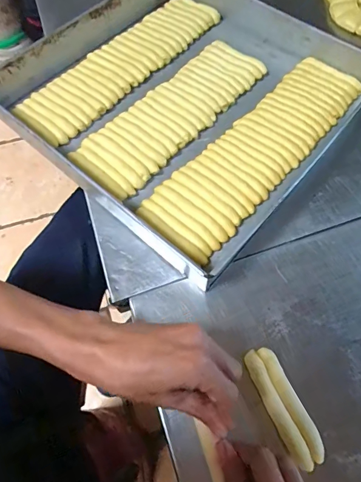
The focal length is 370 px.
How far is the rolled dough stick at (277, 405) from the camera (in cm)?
35.1
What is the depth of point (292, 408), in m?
0.344
